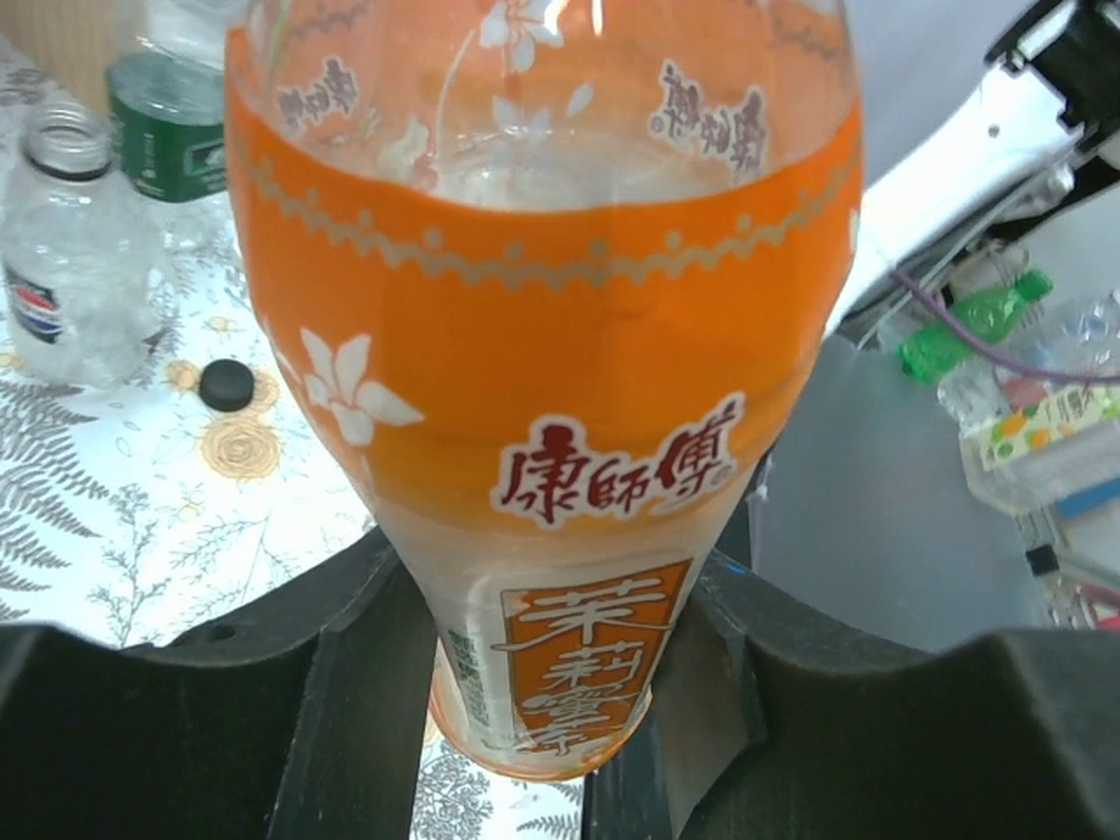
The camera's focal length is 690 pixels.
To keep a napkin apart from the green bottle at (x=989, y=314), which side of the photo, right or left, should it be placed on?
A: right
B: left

B

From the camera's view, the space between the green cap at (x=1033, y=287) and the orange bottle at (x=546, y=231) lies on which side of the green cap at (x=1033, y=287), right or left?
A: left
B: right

A

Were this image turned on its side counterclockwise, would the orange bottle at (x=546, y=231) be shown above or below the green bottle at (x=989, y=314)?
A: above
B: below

B

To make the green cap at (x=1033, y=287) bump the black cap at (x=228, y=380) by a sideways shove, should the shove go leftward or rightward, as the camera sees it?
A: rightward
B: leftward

B

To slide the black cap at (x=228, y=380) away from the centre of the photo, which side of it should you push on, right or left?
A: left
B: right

B

